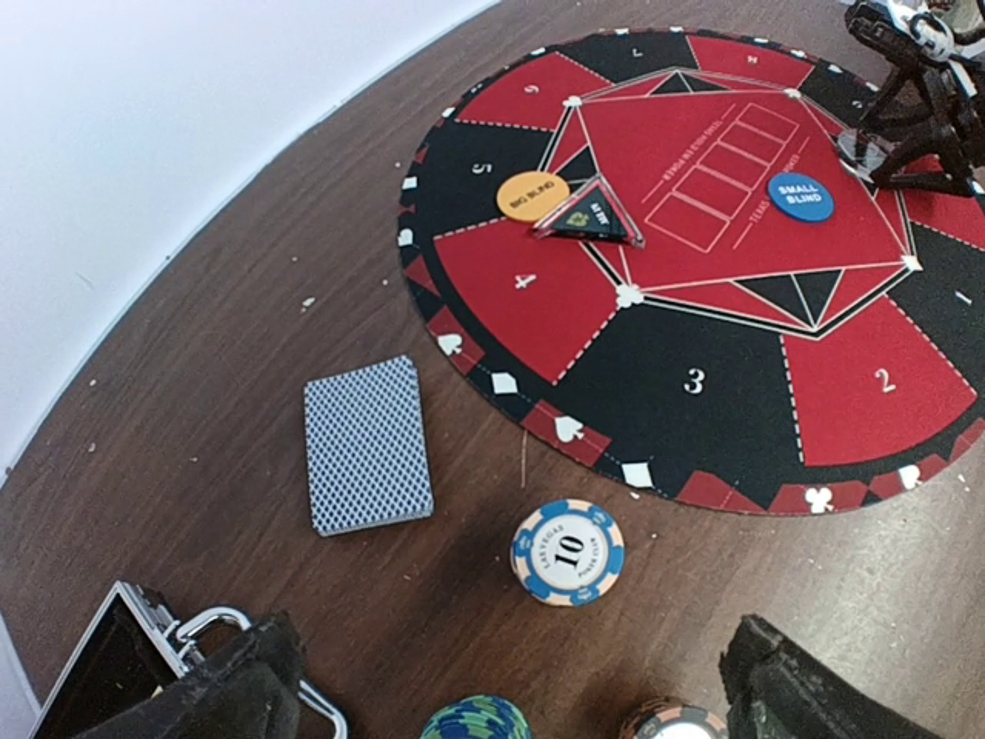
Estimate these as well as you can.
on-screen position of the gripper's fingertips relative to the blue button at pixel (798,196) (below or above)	below
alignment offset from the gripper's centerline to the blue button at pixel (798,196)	19.8 cm right, 8.0 cm up
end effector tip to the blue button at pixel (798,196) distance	34.5 cm
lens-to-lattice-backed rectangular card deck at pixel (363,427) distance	25.9 cm
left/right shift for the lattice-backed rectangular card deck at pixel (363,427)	7.6 cm left
